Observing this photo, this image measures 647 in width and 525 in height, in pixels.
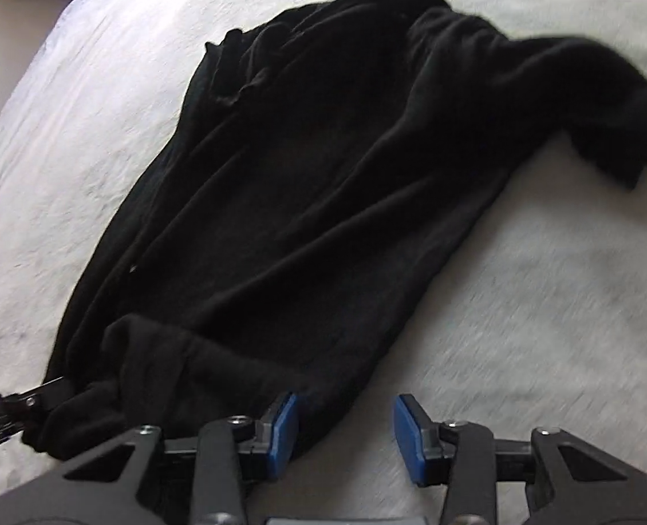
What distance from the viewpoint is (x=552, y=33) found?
0.581ft

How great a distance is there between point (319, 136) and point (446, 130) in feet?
0.202

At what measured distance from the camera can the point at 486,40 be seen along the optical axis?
15.4 cm

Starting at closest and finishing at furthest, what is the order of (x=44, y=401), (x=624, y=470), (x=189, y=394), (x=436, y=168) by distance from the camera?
(x=624, y=470) < (x=189, y=394) < (x=436, y=168) < (x=44, y=401)

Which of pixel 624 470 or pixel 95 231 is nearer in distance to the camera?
pixel 624 470

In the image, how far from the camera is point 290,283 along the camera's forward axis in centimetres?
16.1

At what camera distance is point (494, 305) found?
138 mm

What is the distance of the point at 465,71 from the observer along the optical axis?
0.153 m

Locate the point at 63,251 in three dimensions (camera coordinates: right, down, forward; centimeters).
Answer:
(-20.2, -1.3, 28.6)

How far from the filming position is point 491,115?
15.5cm

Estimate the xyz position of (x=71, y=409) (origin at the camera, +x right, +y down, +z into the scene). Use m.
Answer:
(-0.125, 0.068, 0.173)

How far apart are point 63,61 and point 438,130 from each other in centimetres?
75.1

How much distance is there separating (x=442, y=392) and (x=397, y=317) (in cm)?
3.2

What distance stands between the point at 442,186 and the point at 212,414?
0.123 metres

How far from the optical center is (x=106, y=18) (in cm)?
59.3

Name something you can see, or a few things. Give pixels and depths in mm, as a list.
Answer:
- black garment [341, 195]: 165 mm

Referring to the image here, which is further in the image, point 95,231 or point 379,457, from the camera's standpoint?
point 95,231

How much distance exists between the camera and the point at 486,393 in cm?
12.7
